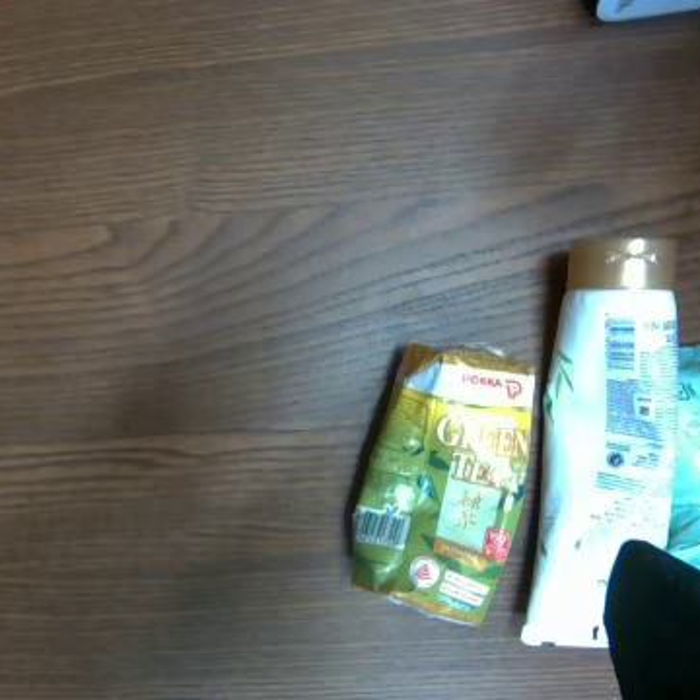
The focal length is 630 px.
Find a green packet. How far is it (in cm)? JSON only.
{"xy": [438, 512], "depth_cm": 31.1}
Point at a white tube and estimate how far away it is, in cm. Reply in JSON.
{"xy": [609, 401], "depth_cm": 30.9}
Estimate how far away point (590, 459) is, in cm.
31.4
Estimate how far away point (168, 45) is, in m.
0.370
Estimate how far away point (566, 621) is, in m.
0.320
